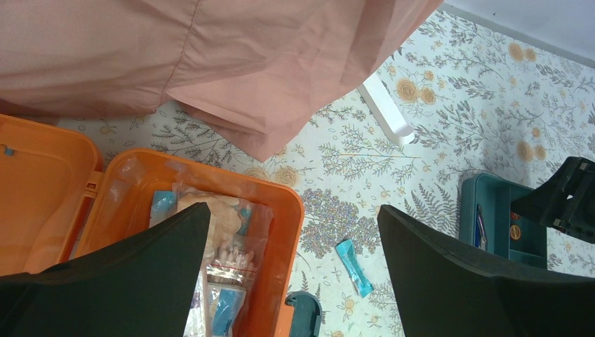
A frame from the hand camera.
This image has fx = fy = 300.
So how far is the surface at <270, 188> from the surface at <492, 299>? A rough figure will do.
Approximately 22cm
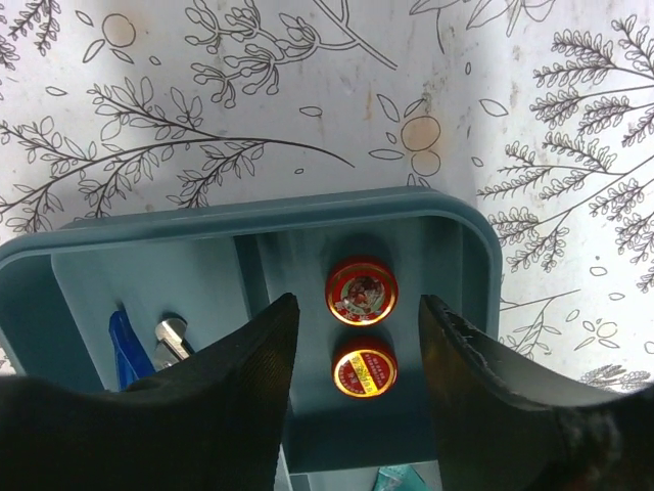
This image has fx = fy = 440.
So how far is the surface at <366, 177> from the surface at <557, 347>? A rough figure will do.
Approximately 11cm
